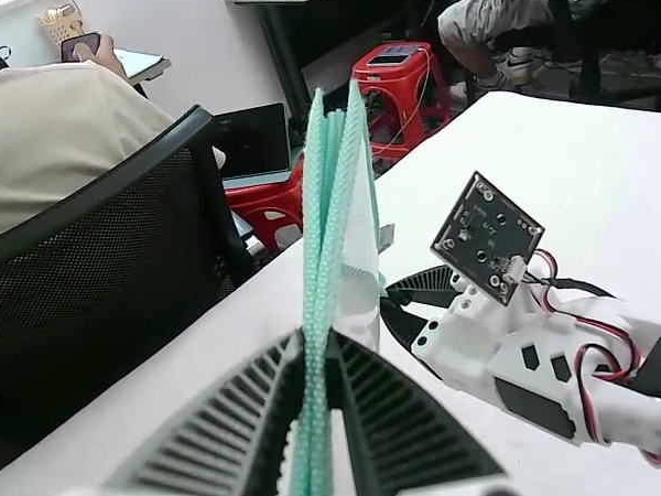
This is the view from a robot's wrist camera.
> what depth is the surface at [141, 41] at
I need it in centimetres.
208.9
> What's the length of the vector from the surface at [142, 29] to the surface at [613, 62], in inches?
78.5
